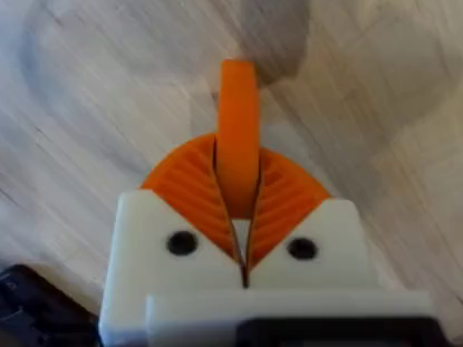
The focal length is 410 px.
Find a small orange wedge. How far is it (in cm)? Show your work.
Position in the image: (237, 146)
Endpoints: (215, 138), (259, 138)
Span in the image = 259 − 215 = 44 px
Real span ≈ 2.0 cm
Depth = focal length × real span ÷ span in the image = 410 × 2.0 ÷ 44 = 18.6 cm
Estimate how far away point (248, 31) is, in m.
0.225
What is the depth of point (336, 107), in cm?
24.7
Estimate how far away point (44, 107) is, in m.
0.252
